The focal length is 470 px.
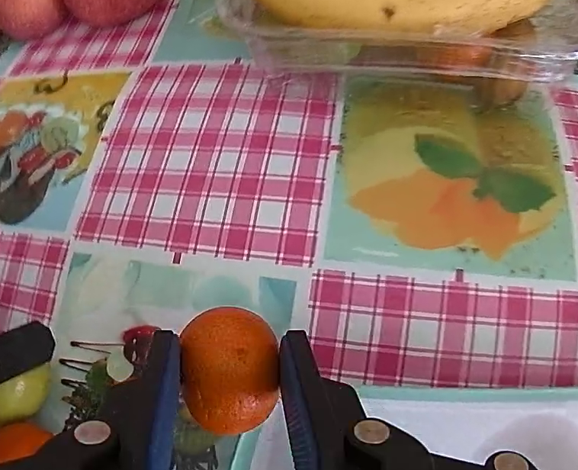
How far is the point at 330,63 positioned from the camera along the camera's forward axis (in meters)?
0.203

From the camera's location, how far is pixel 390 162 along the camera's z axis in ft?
0.709

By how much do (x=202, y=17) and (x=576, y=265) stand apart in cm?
26.9

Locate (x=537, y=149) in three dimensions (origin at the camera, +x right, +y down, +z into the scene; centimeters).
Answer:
(12.6, -4.1, 20.9)

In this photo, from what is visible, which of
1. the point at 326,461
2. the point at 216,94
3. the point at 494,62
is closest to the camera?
the point at 326,461

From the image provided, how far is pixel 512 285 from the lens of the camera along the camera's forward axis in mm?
182

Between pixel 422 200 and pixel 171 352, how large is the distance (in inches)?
5.46

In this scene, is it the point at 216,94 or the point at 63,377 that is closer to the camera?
the point at 63,377

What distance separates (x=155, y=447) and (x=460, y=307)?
0.468ft

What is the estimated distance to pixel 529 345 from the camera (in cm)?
17.2

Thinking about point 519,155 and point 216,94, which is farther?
point 216,94

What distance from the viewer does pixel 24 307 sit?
21.6cm

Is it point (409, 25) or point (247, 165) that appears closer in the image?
point (409, 25)

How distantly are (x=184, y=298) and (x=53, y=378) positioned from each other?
0.257 feet

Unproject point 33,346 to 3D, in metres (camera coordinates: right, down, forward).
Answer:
(-0.103, 0.047, 0.168)

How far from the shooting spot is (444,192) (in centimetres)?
20.5

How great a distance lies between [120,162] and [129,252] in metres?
0.056

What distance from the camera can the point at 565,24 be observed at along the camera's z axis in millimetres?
178

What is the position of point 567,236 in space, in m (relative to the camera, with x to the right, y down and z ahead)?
(0.128, 0.001, 0.186)

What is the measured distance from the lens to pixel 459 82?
0.742ft

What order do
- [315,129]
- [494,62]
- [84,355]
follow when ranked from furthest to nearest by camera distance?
[315,129] > [84,355] > [494,62]

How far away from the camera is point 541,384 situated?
167 mm

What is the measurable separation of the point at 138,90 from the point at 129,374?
16.7 cm
